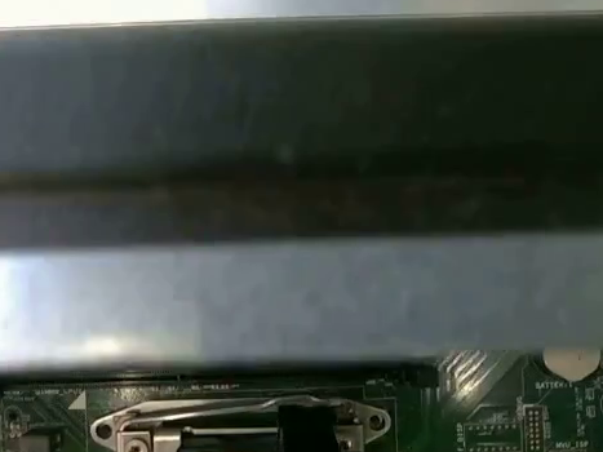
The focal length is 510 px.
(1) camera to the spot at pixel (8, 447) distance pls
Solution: about 16.9 centimeters
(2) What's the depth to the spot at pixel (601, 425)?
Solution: about 18.2 centimeters
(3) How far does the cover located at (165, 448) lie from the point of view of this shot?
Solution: about 16.6 centimeters
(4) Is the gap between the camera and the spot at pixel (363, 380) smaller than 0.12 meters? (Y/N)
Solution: N
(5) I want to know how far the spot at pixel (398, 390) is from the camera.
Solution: about 17.8 centimeters
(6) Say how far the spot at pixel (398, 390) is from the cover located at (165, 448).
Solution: about 8.1 centimeters
